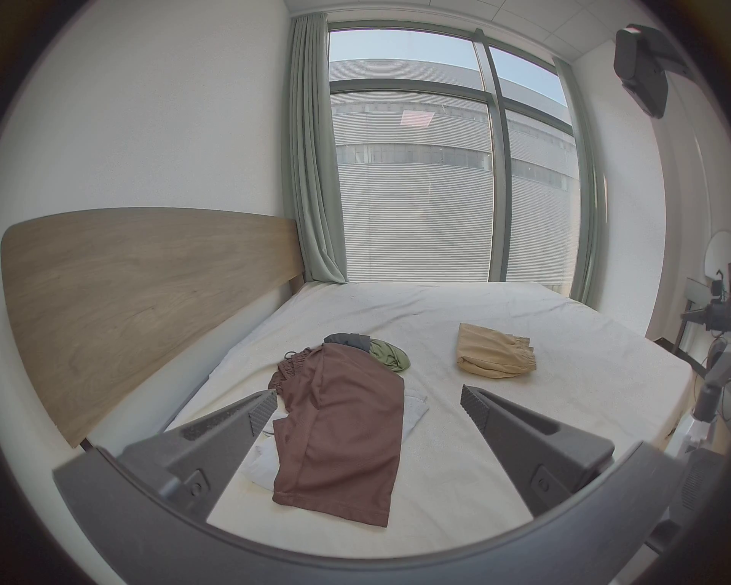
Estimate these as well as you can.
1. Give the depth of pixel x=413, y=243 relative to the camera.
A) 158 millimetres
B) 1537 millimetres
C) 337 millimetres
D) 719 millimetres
B) 1537 millimetres
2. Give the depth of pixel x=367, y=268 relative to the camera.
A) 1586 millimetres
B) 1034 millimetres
A) 1586 millimetres
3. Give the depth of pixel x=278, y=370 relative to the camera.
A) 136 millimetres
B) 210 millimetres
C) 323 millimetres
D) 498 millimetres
D) 498 millimetres
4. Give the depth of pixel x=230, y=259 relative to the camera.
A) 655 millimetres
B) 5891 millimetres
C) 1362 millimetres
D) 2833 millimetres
A) 655 millimetres
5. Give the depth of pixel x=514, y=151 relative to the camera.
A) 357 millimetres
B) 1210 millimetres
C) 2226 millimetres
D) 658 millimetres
B) 1210 millimetres
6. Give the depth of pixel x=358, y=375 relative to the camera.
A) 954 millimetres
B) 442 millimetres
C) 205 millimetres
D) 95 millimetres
B) 442 millimetres
